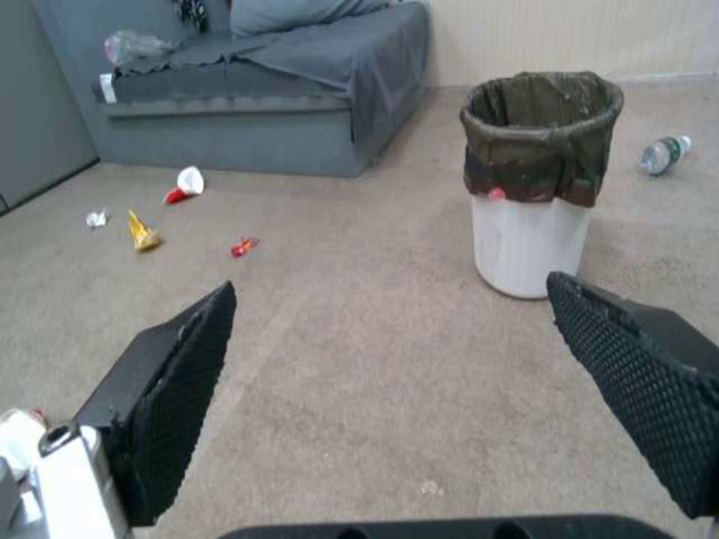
How far is the spot at pixel x=593, y=215 from where the picture was taken (centimetres)? Number only. -> 86.3
From the camera, how far is the spot at pixel x=281, y=52 (centimetres)? Number only. -> 119.4
Between the spot at pixel x=611, y=157 and the spot at pixel x=281, y=52, how far is it (centimetres)? Number only. -> 103.5
What is the distance between the camera and the spot at pixel x=425, y=318 (centimetres)? Number only. -> 72.2
What's the camera depth reading for the spot at pixel x=611, y=157 (centimetres)? Number only. -> 103.7
What's the distance to the spot at pixel x=577, y=464 from the camera position (centimetres)? Number only. -> 48.1
what is distance of the spot at pixel x=416, y=436 to the camera
(in centimetres) Number only. -> 54.9
What is the direct line distance between the spot at pixel x=593, y=215 and the spot at pixel x=425, y=318 (centimetres)? Number only. -> 48.3
